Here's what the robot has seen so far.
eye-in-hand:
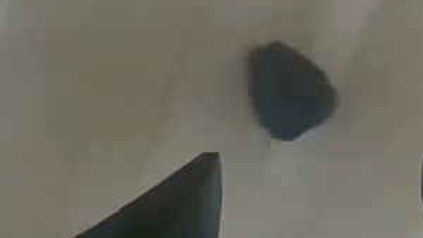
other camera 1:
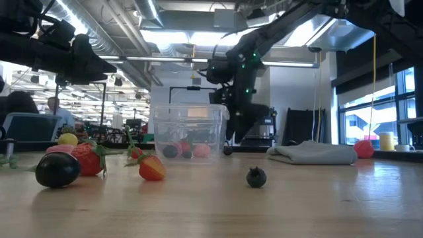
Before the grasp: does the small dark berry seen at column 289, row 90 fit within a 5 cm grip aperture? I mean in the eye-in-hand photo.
Yes.
